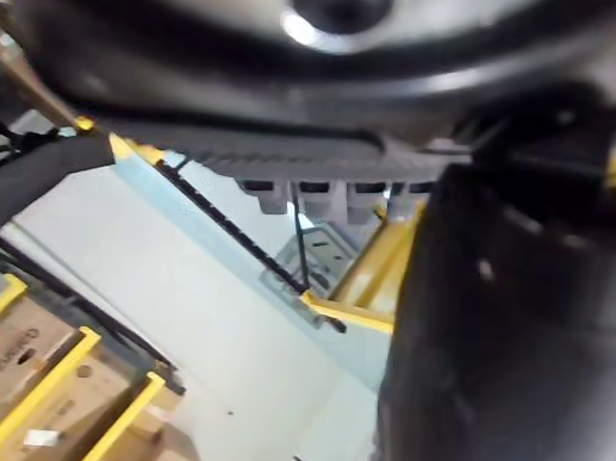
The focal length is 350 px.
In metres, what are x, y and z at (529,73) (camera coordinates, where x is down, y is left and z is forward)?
(-0.021, -0.029, 0.045)

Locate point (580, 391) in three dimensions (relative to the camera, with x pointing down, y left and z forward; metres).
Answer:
(0.023, -0.039, 0.046)

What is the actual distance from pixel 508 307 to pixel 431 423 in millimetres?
25

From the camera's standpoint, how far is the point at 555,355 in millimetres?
47

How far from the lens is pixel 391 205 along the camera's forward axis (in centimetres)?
10.6

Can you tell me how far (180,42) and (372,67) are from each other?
25mm

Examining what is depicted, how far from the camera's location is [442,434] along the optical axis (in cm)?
5.6

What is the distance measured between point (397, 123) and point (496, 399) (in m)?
0.045

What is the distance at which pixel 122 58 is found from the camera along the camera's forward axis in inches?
1.99

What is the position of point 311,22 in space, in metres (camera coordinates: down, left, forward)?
(-0.026, -0.001, 0.047)

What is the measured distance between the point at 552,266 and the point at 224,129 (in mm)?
52

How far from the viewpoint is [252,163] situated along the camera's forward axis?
2.76 inches

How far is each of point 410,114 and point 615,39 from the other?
0.027 metres

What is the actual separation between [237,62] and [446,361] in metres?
0.055

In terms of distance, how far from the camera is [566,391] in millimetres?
46

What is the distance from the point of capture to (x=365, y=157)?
0.062 metres

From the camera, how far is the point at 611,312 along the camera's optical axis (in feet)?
0.143

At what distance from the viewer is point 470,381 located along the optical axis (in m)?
0.054
